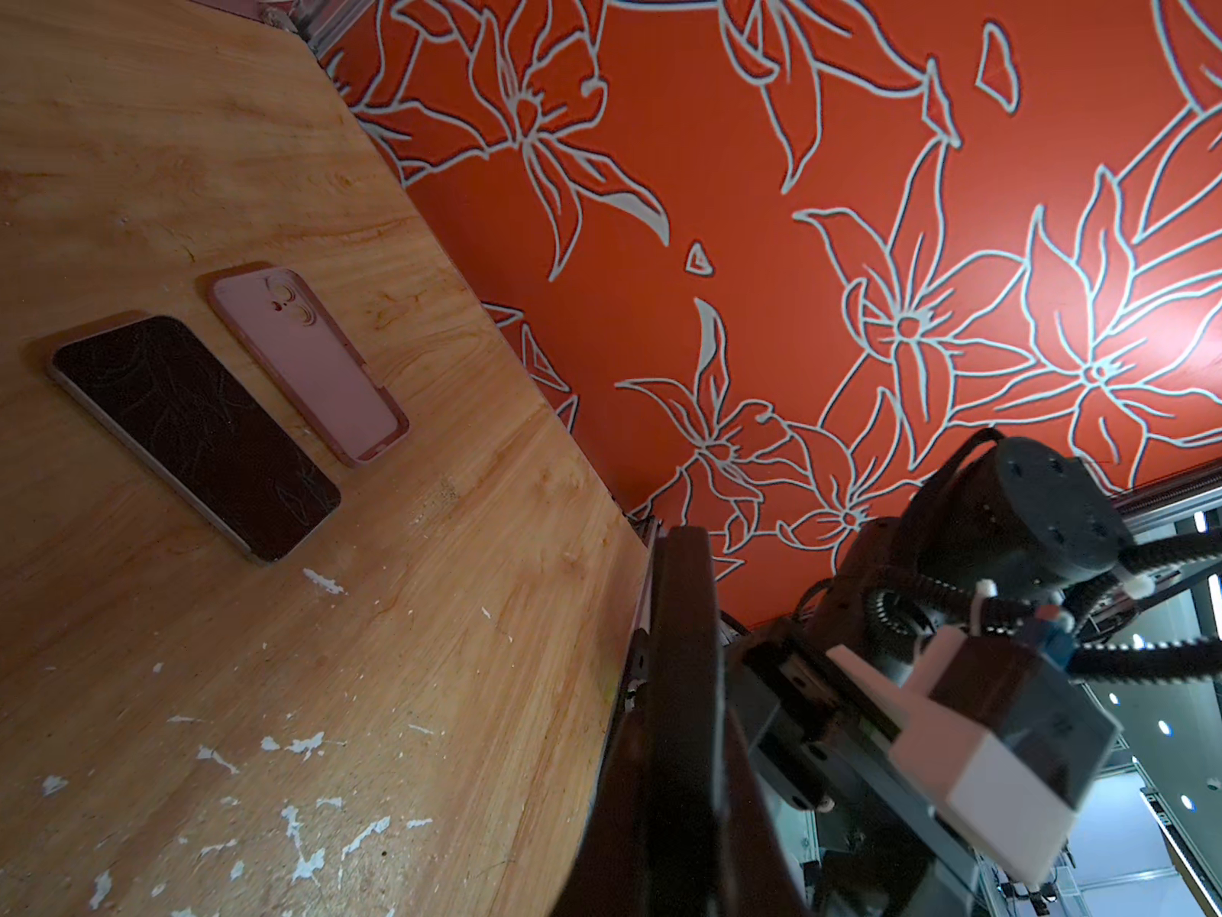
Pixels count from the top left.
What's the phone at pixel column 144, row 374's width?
The width across the phone at pixel column 144, row 374 works out to 2.8 in.
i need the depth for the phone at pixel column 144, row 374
From the viewpoint of this photo, the phone at pixel column 144, row 374 is 11.6 in away.
